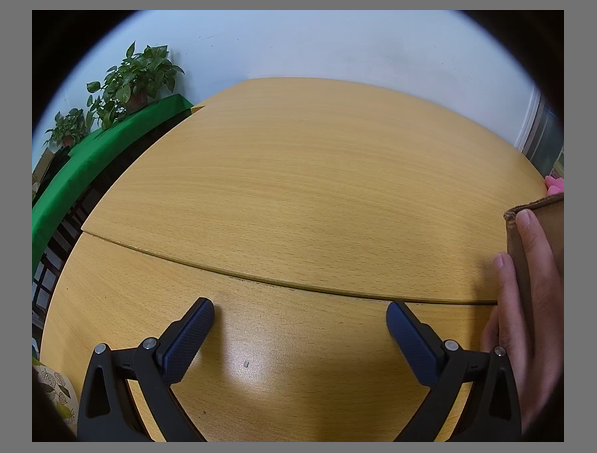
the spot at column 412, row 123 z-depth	30cm
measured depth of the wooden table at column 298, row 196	16cm
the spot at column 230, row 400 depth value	7cm
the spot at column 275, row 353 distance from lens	9cm
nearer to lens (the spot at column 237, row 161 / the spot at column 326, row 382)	the spot at column 326, row 382
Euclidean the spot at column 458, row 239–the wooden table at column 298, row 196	14cm
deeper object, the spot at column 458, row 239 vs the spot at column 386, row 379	the spot at column 458, row 239
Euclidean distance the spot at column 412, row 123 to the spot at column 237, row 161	33cm
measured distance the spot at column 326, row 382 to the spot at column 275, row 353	3cm
